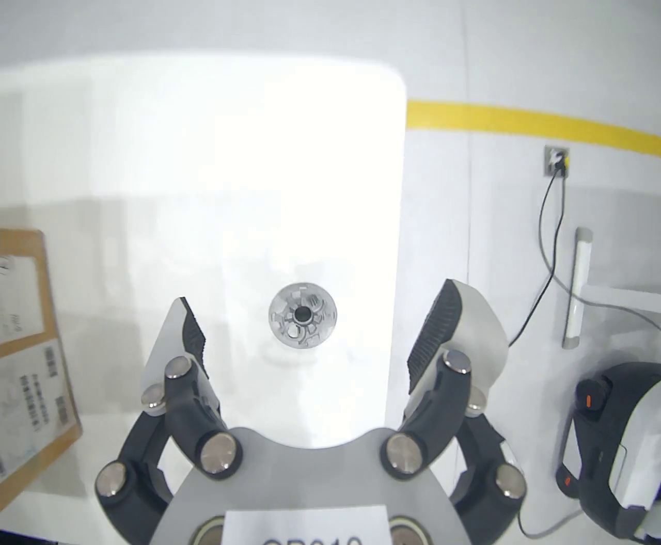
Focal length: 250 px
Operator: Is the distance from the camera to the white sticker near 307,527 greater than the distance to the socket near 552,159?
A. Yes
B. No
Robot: B
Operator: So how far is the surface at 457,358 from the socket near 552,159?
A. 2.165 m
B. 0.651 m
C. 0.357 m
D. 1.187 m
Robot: D
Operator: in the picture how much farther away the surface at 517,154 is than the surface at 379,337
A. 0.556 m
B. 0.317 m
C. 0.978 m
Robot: A
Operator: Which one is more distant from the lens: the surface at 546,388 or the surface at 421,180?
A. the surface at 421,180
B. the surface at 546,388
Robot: B
